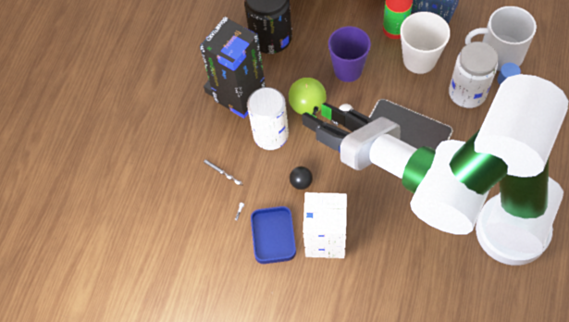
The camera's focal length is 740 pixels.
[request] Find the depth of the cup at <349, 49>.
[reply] Depth: 1.43m.
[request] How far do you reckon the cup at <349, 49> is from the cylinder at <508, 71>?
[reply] They're about 0.30m apart.
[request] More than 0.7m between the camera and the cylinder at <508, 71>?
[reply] Yes.
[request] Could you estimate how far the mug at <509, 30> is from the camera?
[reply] About 1.44m.
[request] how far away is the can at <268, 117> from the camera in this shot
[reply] That's 1.27m.
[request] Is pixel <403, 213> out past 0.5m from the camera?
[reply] Yes.
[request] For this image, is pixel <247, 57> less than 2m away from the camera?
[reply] Yes.
